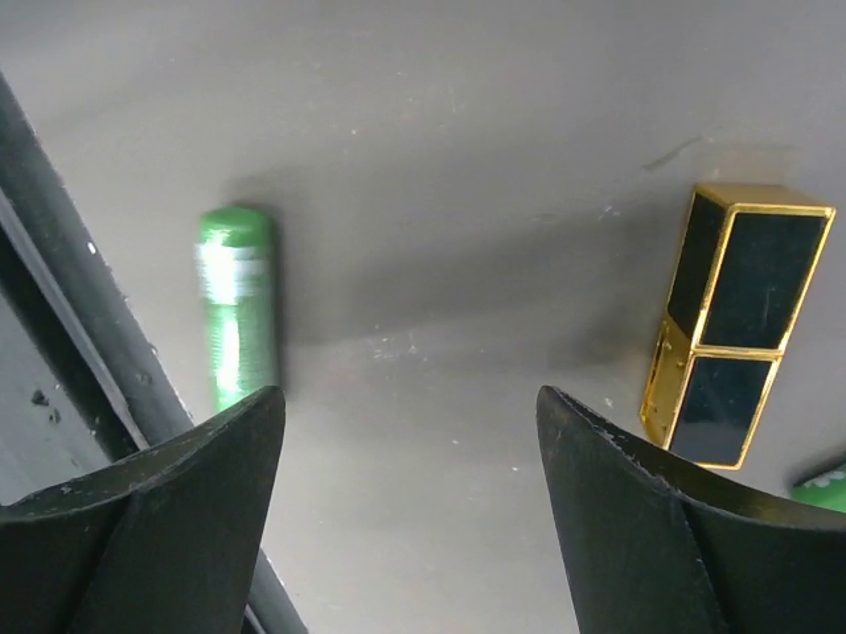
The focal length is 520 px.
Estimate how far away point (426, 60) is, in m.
0.13
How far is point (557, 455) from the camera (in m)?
0.12
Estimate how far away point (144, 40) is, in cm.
13.1
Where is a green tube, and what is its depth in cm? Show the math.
Pixel: (235, 234)
Edge pixels: (205, 310), (273, 307)
Size in pixels = sqrt((273 - 205)^2 + (310 - 307)^2) = 68 px
Real size: about 1.9 cm
Depth = focal length * real size / size in pixels = 520 * 1.9 / 68 = 14.5 cm
